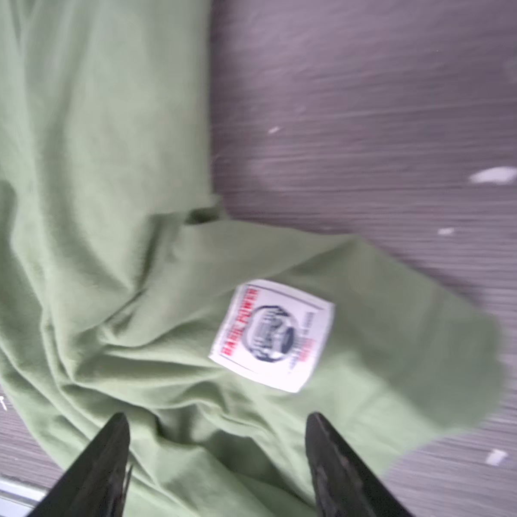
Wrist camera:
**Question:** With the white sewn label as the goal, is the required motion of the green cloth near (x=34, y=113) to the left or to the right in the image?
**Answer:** right

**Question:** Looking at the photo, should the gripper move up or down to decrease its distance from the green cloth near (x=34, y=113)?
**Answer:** up

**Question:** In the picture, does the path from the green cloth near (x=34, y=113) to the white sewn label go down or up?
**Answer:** down

